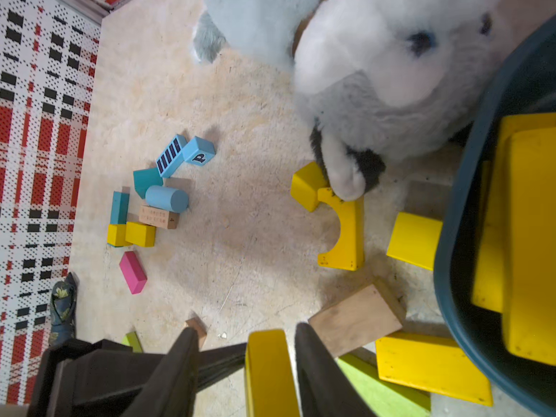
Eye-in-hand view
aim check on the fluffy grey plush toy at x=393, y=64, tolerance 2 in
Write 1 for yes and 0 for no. 0
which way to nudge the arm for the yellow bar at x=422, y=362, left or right right
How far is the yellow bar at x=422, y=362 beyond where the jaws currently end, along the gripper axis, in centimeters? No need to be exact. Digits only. 4
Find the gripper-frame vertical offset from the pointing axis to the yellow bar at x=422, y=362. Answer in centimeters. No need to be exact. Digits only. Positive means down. 7
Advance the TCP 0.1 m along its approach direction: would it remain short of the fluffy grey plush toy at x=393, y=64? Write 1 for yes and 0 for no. 0
